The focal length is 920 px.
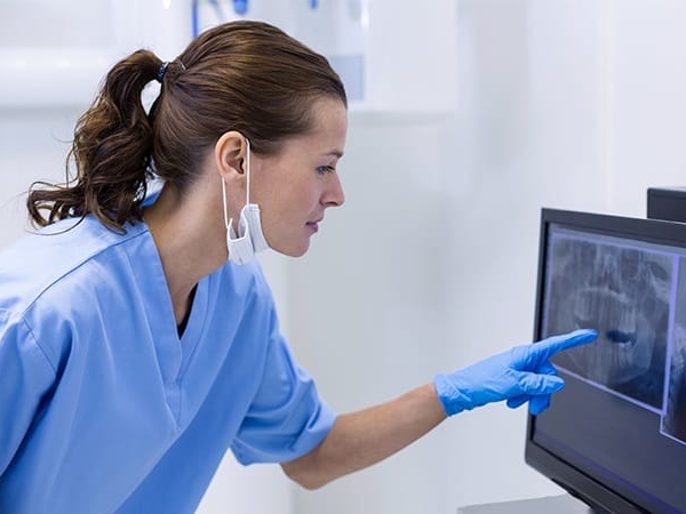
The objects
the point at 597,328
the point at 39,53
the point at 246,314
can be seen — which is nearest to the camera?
the point at 597,328

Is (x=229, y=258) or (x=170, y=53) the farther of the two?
(x=170, y=53)

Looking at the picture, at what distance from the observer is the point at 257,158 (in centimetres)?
120

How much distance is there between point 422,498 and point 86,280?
141cm

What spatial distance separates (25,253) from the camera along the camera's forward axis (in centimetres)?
116

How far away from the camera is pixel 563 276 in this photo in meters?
1.25

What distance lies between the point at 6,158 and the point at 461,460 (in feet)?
4.09

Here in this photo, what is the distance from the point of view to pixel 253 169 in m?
1.21

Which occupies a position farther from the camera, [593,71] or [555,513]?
[593,71]

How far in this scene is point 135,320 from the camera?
47.5 inches

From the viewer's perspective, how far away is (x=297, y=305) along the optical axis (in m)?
2.31

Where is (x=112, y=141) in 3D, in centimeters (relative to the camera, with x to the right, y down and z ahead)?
(-31, -16, 124)

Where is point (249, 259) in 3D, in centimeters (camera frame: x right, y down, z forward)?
(-13, 0, 127)

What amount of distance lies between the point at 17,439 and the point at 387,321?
1322mm

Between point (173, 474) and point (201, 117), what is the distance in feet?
1.84

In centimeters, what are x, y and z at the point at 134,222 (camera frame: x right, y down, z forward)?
(-28, -5, 125)

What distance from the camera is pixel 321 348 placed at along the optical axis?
233 cm

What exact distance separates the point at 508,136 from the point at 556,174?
0.62ft

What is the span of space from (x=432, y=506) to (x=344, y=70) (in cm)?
113

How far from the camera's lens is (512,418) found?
1927 millimetres

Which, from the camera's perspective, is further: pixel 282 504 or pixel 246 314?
pixel 282 504

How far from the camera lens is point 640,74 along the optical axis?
1.53 meters

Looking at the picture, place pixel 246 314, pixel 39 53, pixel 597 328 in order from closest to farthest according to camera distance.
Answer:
1. pixel 597 328
2. pixel 246 314
3. pixel 39 53
